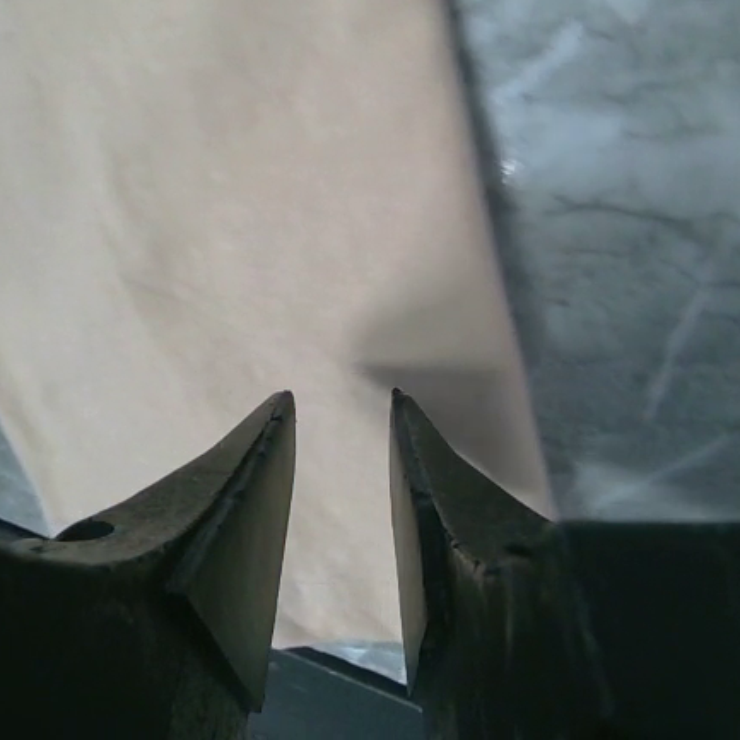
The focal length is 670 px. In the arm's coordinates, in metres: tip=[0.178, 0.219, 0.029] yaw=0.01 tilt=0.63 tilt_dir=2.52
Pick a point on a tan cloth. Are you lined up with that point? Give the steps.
Tan cloth: at (158, 152)
Going straight down, the gripper lands at: (381, 372)
Offset right in the picture: about -0.063 m
Offset up in the picture: about 0.046 m
Picture right, in the arm's axes = (cos(yaw), sin(yaw)) = (cos(0.01), sin(0.01)) = (1.000, 0.010)
Picture up, in the arm's axes = (-sin(yaw), cos(yaw)) = (-0.010, 1.000)
Move = offset right * picture right + offset up * picture up = -0.063 * (1.000, 0.010) + 0.046 * (-0.010, 1.000) = (-0.063, 0.045) m
Target = tip + move = (0.178, 0.219) + (-0.063, 0.045) = (0.115, 0.264) m
Length of the move = sqrt((-0.063)^2 + 0.045^2) = 0.077 m
Lined up (within 0.02 m)? 0.077 >= 0.02, so no
